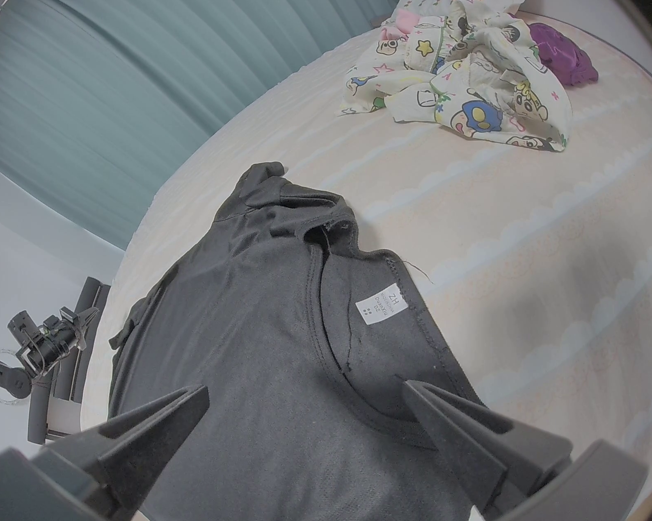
> Which of these is closer to the viewer: the surface at [110, 261] or the surface at [351, 129]?
The surface at [351, 129].
> Need the closer of the surface at [217, 431] and the surface at [356, 462] to the camera.
The surface at [356, 462].
> Is the distance from the camera to the surface at [355, 421] greater than the distance to the surface at [309, 103]? Write 1 for yes and 0 for no.
0
